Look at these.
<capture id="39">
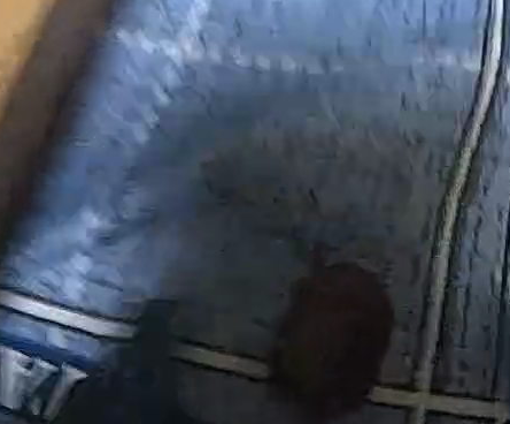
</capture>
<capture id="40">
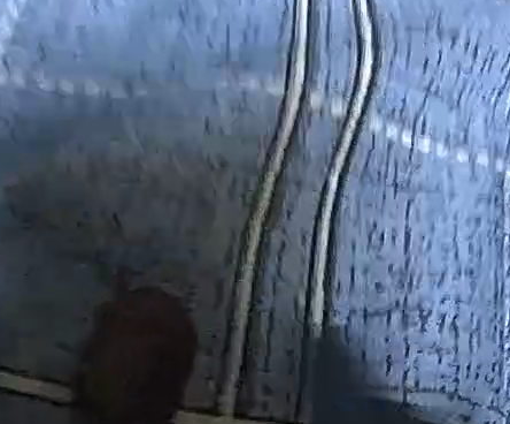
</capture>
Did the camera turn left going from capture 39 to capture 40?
no
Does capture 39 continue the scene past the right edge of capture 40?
no
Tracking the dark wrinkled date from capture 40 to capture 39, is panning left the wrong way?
yes
